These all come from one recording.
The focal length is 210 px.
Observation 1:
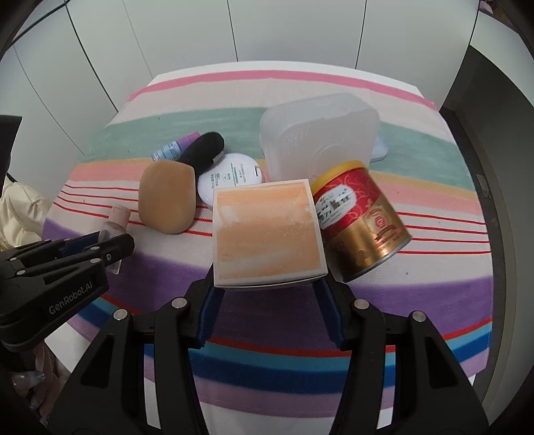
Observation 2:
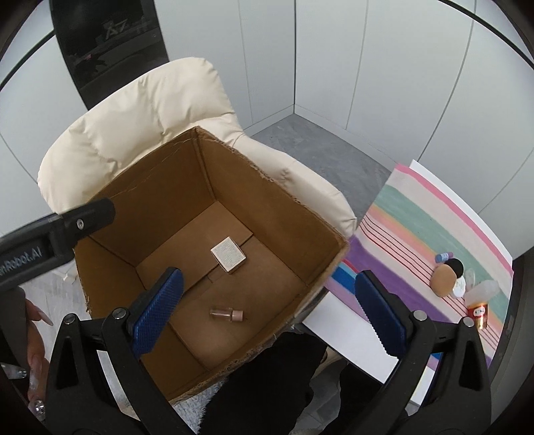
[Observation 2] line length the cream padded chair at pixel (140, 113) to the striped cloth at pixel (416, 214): 67.9 cm
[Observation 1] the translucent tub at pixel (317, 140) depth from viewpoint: 11.7 cm
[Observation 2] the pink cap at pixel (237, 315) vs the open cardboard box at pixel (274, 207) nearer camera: the open cardboard box
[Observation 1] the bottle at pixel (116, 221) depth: 14.9 cm
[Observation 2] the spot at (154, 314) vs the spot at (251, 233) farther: the spot at (251, 233)
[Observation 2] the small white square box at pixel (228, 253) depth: 35.2 cm
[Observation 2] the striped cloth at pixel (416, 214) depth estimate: 39.6 cm
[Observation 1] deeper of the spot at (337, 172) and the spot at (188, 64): the spot at (188, 64)
